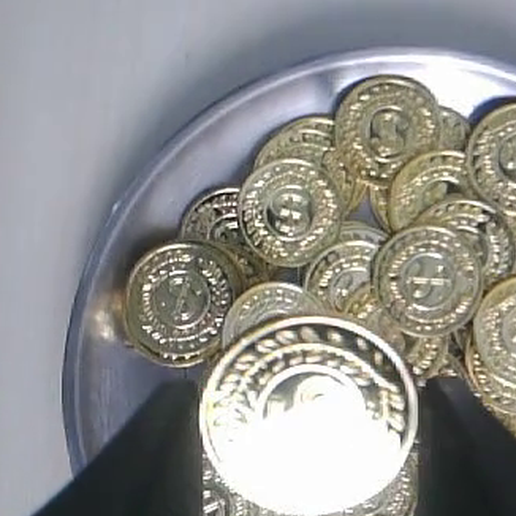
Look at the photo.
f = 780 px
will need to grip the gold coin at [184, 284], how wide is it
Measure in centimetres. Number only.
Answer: 3.1
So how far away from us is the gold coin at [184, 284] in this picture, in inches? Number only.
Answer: 9.5
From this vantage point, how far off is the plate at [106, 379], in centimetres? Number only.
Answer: 24.3
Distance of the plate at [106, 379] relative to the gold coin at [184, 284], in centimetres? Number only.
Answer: 3.8
